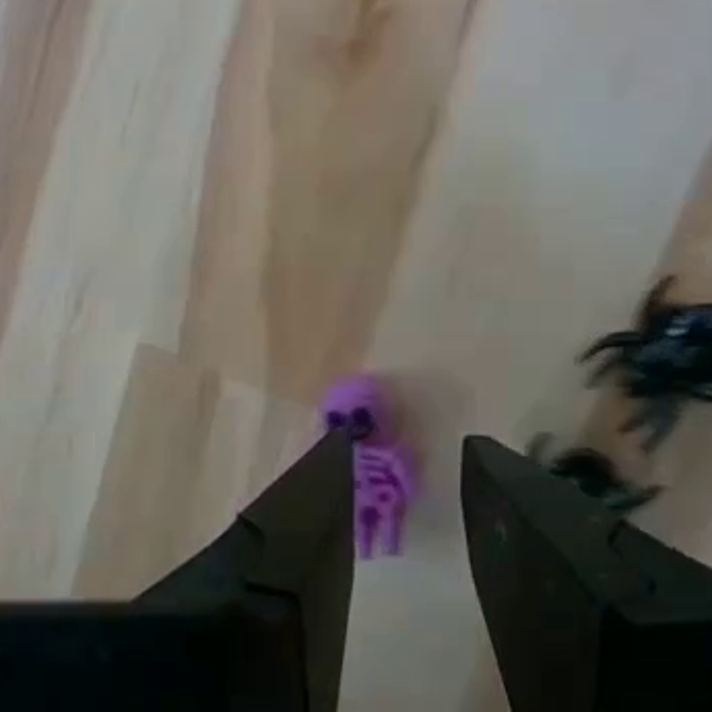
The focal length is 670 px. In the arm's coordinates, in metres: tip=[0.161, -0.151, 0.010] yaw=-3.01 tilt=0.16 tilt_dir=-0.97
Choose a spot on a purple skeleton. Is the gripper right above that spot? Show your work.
Purple skeleton: at (372, 465)
Where the gripper would land: (408, 421)
Error right in the picture ≈ -0.007 m
Error up in the picture ≈ -0.008 m
Picture right, in the arm's axes = (cos(yaw), sin(yaw)) = (cos(-3.01), sin(-3.01)) = (-0.991, -0.131)
Picture up, in the arm's axes = (-sin(yaw), cos(yaw)) = (0.131, -0.991)
Move = error right × picture right + error up × picture up = -0.007 × (-0.991, -0.131) + (-0.008) × (0.131, -0.991) = (0.006, 0.009) m
New position = tip + move = (0.161, -0.151) + (0.006, 0.009) = (0.167, -0.142) m
Length of the move = √(0.006² + 0.009²) = 0.011 m
Lined up (within 0.02 m)? 0.011 < 0.02, so yes
